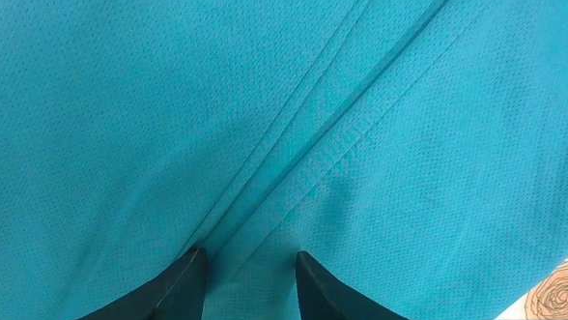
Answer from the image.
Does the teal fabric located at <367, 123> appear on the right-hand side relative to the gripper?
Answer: yes
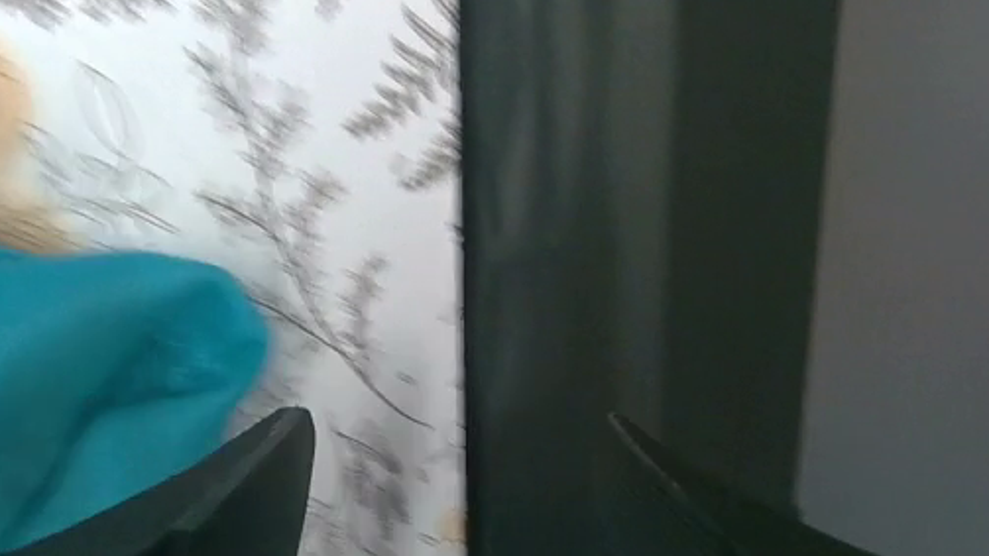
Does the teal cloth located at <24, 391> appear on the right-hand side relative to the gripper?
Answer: no
